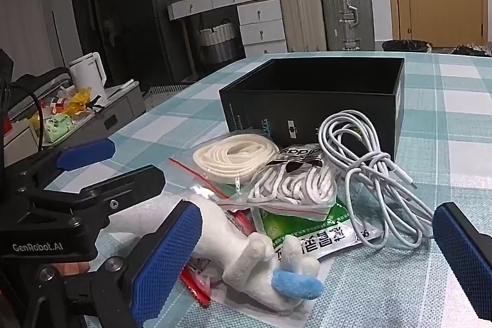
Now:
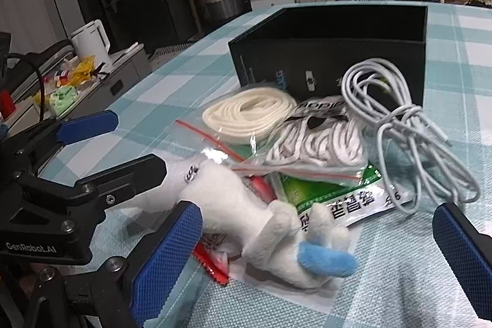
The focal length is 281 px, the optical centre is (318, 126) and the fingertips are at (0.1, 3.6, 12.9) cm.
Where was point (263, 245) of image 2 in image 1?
[241, 267]
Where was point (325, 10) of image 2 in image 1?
[309, 62]
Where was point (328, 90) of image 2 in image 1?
[308, 138]
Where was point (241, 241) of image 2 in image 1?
[223, 266]
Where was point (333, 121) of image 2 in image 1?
[309, 166]
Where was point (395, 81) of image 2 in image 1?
[366, 130]
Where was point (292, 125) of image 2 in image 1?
[272, 169]
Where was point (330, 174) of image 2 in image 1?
[302, 211]
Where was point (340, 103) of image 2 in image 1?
[317, 150]
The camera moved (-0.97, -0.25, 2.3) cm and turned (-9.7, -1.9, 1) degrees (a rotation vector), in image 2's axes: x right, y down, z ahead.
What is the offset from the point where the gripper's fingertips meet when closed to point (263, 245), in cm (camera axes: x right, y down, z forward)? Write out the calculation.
In image 1: (241, 267)
Lens distortion: too large to triangulate
Depth by eye ≈ 11.8 cm
Right of the camera ≈ -2.5 cm
Down from the camera ≈ 5.4 cm
Offset = (right, down, depth) - fingertips = (-2.5, 5.4, 11.8) - (0.1, 3.6, 12.9) = (-2.6, 1.8, -1.1) cm
Would closing now pinch that exact spot? maybe
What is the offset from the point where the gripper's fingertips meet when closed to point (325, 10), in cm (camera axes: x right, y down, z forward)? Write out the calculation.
In image 1: (309, 62)
Lens distortion: small
With the camera's turn undone = (309, 62) rotated by (9.7, 1.9, -1) degrees = (316, 10)
Parallax in x = 316 - 325 = -9 px, too small to triangulate
Depth by eye ≈ 31.4 cm
Right of the camera ≈ 0.9 cm
Down from the camera ≈ -13.9 cm
Offset = (right, down, depth) - fingertips = (0.9, -13.9, 31.4) - (0.1, 3.6, 12.9) = (0.8, -17.5, 18.5) cm
Would closing now pinch that exact spot? no
